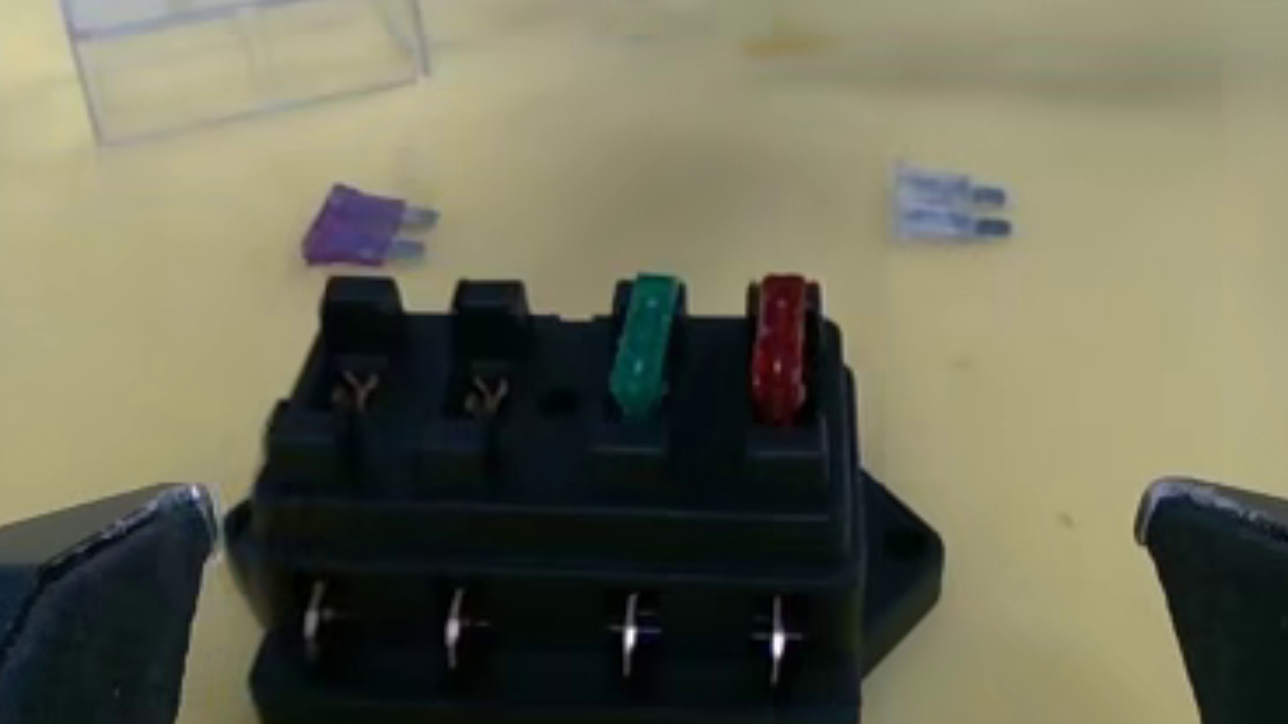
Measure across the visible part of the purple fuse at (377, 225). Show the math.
Actual size ~ 2.1 cm
Edges: (313, 225), (432, 225)
Apparent size = 432 - 313 = 119 px
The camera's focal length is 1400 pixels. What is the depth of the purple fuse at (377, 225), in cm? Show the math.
Distance from the camera = focal length * actual size / apparent size = 1400 * 2.1 / 119 = 24.7 cm
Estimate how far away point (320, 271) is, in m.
0.242
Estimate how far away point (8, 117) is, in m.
0.293
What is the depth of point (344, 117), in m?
0.283
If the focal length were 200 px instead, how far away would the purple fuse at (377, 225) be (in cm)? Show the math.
Distance from the camera = focal length * actual size / apparent size = 200 * 2.1 / 119 = 3.5 cm
